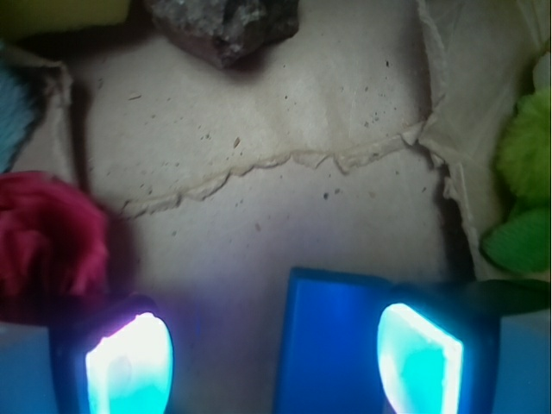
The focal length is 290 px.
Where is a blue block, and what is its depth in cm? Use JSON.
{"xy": [329, 374], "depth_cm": 7.9}
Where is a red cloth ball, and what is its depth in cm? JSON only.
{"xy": [62, 213], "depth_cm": 7.8}
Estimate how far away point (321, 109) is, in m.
0.09
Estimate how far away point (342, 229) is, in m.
0.09
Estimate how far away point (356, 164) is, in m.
0.09
